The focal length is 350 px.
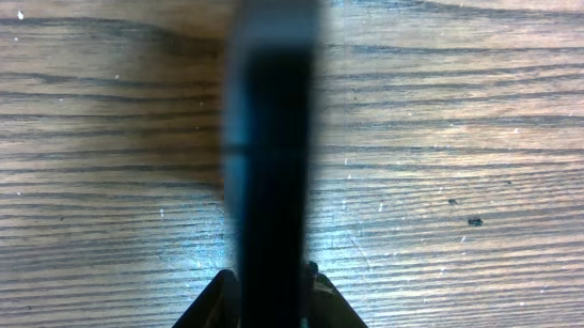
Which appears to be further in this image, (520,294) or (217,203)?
(520,294)

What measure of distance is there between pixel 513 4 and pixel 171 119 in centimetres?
10.1

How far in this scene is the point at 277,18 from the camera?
9.2 centimetres

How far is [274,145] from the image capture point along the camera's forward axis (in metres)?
0.10

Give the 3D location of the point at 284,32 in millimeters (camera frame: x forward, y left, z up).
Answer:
(94, 2, 35)

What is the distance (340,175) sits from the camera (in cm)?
11.1

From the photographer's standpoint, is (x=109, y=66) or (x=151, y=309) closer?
(x=109, y=66)

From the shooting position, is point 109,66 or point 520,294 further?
point 520,294

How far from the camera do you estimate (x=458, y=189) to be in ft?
0.39

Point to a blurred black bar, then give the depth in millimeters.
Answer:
[270, 156], 103 millimeters

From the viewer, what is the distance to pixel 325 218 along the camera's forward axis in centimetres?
11.7

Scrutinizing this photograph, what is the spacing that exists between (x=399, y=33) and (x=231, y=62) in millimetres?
47

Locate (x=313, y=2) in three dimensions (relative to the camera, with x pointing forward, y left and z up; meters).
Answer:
(0.092, -0.006, 0.042)

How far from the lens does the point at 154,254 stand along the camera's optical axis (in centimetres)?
11.4

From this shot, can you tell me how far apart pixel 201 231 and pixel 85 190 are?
0.04 meters

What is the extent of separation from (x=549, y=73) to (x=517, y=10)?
23 millimetres

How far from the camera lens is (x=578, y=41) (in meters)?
0.10

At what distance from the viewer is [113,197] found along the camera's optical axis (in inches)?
4.13
